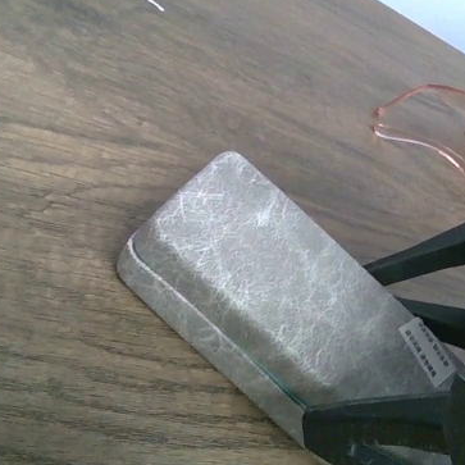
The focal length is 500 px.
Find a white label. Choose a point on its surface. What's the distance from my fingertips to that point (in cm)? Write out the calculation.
Where the fingertips would meet: at (215, 406), depth ≈ 9.5 cm
White label: at (428, 350), depth ≈ 20.4 cm
Ahead = object depth - fingertip depth = 20.4 - 9.5 = 10.9 cm
Right of the fingertips ≈ 8.8 cm
Down from the fingertips ≈ 1.7 cm
Total distance = √(ahead² + right² + down²) = √(10.9² + 8.8² + 1.7²) = 14.1 cm
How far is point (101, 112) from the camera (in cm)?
23.6
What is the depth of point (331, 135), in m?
0.337
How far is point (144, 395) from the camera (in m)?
0.170
